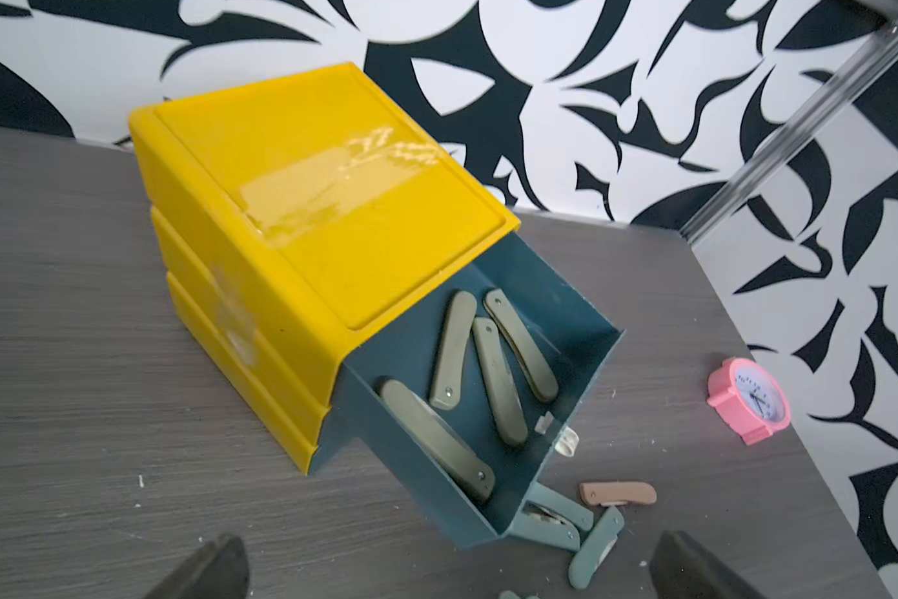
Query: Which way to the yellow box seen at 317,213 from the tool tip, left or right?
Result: left
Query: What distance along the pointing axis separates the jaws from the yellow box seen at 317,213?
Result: 20.9 centimetres
